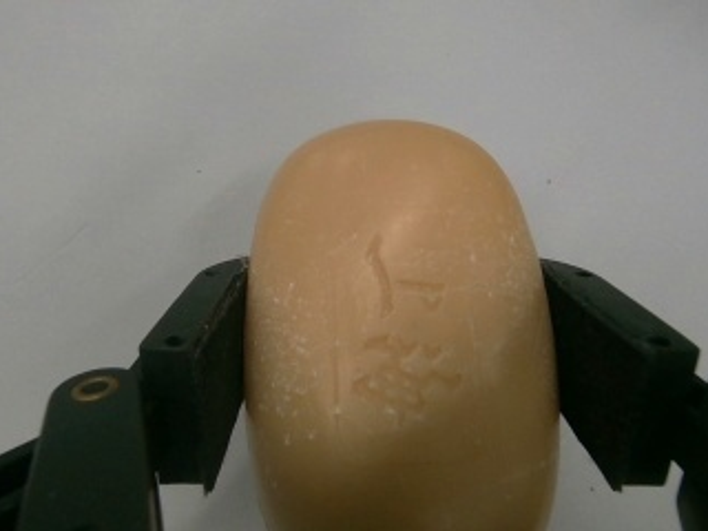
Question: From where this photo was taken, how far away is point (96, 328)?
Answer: 0.128 m.

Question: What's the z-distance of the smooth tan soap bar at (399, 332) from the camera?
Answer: 0.074 m.

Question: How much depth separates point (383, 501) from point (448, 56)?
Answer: 0.092 m.

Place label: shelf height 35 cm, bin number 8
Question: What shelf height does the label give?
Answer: The label gives a shelf height of 35 cm.

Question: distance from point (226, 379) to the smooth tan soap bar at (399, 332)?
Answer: 0.030 m.

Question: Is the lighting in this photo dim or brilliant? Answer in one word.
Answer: Dim

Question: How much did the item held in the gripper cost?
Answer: Can't tell from the photo.

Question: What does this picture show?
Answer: A rounded tan object that looks like a bar of soap, with worn markings pressed into it, is held between two black gripper fingers over a plain pale surface.

